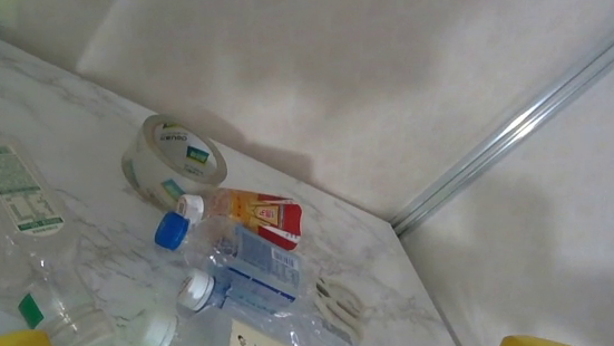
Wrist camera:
Looking at the tape roll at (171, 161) and the white cap at (197, 288), the one that is larger in real life is the tape roll.
The vertical direction in the picture that takes the tape roll to the white cap at (197, 288) is down.
Answer: to be horizontally centred in the photo, the white cap at (197, 288) moves right.
To reach the horizontal middle of the picture, the tape roll must slide right.
